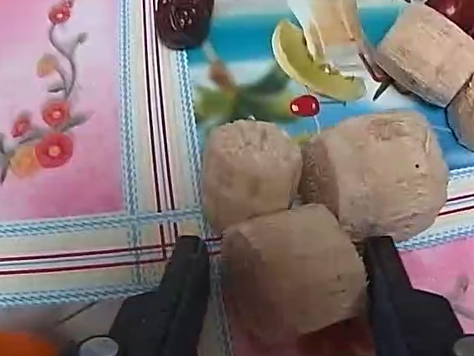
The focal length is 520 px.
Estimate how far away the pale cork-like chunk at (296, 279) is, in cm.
11.2
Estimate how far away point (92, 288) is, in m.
0.120
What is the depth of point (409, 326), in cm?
8.3
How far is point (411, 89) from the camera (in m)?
0.164
